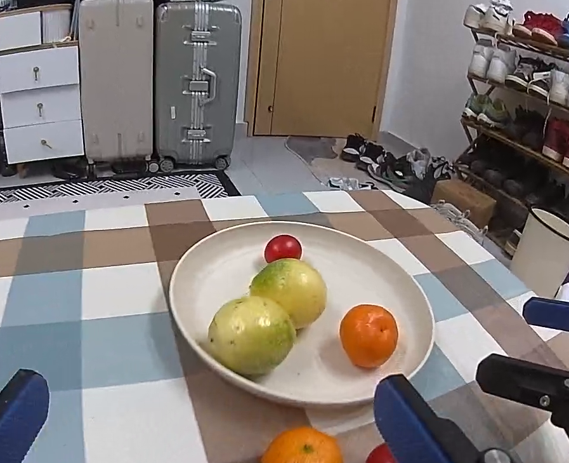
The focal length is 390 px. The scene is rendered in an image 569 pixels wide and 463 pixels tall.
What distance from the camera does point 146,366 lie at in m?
0.23

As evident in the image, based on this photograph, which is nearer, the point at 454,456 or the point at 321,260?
the point at 454,456

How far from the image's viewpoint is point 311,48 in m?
2.10

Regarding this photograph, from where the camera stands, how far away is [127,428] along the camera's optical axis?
0.606 feet

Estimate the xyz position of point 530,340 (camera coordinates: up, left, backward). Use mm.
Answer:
(-95, -241, -308)

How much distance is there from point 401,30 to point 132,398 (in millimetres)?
2609

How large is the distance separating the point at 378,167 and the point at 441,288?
1587mm

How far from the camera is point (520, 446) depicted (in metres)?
0.21

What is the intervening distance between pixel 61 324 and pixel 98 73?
4.549 ft

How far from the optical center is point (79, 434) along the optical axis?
172 mm

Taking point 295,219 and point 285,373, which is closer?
point 285,373

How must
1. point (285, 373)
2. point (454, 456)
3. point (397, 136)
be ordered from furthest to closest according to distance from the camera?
1. point (397, 136)
2. point (285, 373)
3. point (454, 456)

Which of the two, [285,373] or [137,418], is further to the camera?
[285,373]

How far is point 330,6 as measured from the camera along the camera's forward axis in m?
2.01

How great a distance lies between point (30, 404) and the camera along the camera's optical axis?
7.9cm

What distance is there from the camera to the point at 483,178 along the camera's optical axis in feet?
5.07

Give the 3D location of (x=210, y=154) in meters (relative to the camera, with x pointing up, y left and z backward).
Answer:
(0.336, 0.314, -1.648)

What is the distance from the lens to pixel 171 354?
0.786 ft

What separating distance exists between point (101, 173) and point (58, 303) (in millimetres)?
1412

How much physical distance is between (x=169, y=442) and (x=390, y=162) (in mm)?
1830

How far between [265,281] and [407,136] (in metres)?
2.37

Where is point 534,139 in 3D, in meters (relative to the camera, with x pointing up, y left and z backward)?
(0.373, -1.013, -1.292)

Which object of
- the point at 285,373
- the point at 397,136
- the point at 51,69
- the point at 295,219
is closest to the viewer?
the point at 285,373
